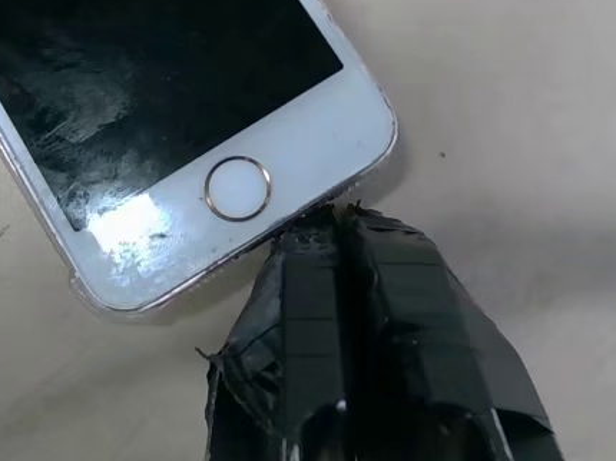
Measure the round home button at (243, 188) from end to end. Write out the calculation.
Physical span ≈ 1.0 cm
Opposite edges: (205, 188), (270, 188)
Span in the image = 270 - 205 = 65 px
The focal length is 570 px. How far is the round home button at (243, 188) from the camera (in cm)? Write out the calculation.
Depth = focal length · physical span / span in the image = 570 · 1.0 / 65 = 8.8 cm
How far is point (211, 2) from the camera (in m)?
0.10
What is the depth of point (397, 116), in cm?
10.2
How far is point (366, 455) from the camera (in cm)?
6.9
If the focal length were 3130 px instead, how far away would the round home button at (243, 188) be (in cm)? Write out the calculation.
Depth = focal length · physical span / span in the image = 3130 · 1.0 / 65 = 48.2 cm
